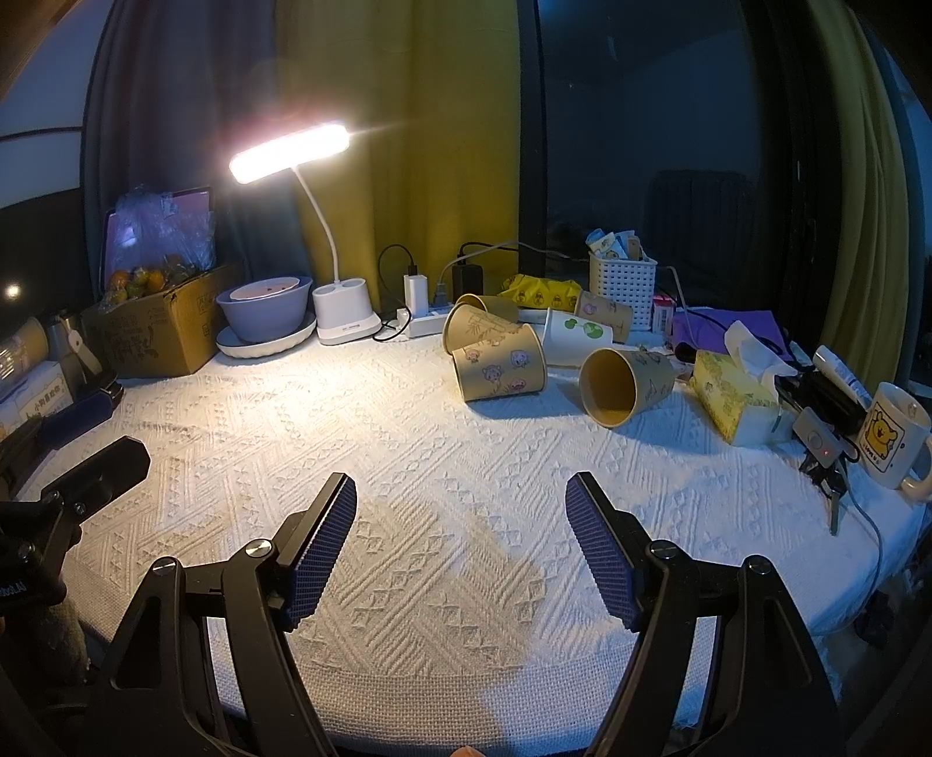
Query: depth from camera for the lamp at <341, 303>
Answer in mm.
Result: 535mm, roughly.
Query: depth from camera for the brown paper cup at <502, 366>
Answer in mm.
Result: 337mm, roughly.
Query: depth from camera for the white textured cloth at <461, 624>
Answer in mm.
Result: 162mm, roughly.
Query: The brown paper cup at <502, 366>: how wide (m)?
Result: Around 0.058m, I'd say.
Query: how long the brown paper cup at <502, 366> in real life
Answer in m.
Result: About 0.084m, I think.
